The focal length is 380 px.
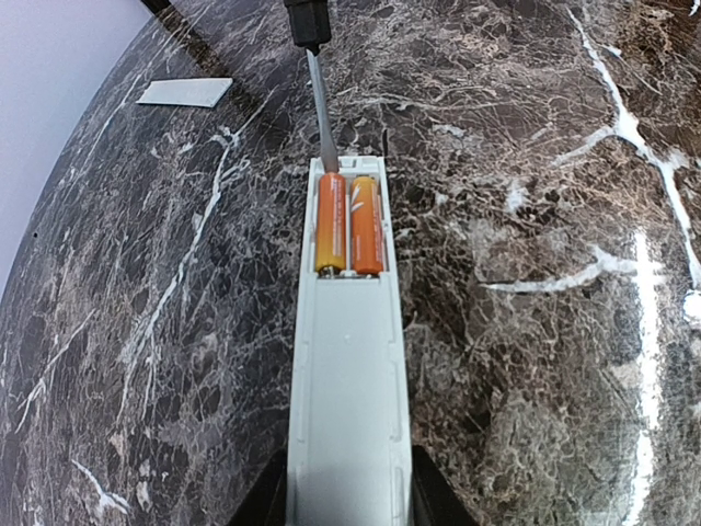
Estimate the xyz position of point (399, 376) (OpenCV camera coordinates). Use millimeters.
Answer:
(14, 28, 90)

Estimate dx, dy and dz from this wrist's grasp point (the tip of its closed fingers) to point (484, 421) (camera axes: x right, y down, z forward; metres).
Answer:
(0.045, -0.002, 0.019)

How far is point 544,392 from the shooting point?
10.7 cm

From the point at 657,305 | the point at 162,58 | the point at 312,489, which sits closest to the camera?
the point at 312,489

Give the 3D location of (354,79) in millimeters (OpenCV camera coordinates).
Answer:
(7, -108, 201)

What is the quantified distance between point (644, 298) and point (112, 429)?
10.37 inches

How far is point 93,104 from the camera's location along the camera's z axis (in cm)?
42.2

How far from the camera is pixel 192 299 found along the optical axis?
184 millimetres

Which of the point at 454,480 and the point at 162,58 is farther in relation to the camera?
the point at 162,58

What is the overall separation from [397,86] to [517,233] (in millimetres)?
107

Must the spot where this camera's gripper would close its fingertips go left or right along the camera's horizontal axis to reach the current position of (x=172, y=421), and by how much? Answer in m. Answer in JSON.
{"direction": "left", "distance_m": 0.085}

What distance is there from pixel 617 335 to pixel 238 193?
0.625 feet

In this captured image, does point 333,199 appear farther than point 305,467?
Yes

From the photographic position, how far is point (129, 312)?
0.20 metres

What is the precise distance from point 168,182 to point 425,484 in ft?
0.79

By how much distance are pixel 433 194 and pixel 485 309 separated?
5.3 centimetres

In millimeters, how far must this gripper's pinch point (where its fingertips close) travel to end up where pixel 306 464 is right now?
20

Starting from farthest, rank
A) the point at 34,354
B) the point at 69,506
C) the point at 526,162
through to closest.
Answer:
the point at 34,354 → the point at 69,506 → the point at 526,162

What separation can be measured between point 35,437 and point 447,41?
0.41m

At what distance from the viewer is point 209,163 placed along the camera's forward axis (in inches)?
8.84

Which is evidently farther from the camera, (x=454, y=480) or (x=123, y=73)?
(x=123, y=73)

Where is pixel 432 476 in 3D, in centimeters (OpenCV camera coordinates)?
(2.0, 4.7, 7.3)

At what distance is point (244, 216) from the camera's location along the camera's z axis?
19.1cm

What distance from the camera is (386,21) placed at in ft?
0.71

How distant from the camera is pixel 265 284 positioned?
169 mm

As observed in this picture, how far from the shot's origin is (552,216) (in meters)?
0.13

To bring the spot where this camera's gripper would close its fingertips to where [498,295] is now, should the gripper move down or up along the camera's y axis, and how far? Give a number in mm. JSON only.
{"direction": "up", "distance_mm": 43}
